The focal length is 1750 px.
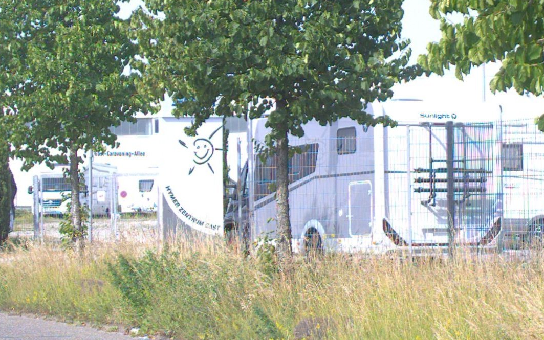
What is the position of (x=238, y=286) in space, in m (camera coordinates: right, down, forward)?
(-0.33, 1.12, 17.00)

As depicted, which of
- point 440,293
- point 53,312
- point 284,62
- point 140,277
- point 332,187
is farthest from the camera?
point 332,187

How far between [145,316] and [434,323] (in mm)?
6894

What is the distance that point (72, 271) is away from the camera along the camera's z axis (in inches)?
874

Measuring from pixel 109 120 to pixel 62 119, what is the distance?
95cm

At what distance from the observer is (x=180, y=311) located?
1775 cm

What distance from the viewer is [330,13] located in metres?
17.6

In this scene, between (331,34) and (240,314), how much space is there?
2769 millimetres

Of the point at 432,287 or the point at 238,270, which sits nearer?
the point at 432,287

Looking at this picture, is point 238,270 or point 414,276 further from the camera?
point 238,270

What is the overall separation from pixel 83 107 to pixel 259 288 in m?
7.76

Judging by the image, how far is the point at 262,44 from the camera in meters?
17.0

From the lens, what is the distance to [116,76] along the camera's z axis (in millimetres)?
23650

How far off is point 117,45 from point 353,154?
5.91 m

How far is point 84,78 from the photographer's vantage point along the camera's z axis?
2349cm

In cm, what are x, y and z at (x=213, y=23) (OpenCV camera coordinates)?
(-56, -140, 1682)

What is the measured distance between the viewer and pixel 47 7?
24.1 meters

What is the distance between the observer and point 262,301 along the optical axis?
53.4ft

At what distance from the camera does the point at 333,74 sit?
56.0 feet

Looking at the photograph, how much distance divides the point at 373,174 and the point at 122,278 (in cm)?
766

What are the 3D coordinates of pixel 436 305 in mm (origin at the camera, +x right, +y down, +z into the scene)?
(1196, 982, 12764)

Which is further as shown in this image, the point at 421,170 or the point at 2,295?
the point at 421,170

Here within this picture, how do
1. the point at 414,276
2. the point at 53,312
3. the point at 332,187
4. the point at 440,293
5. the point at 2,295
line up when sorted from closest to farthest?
the point at 440,293 → the point at 414,276 → the point at 53,312 → the point at 2,295 → the point at 332,187
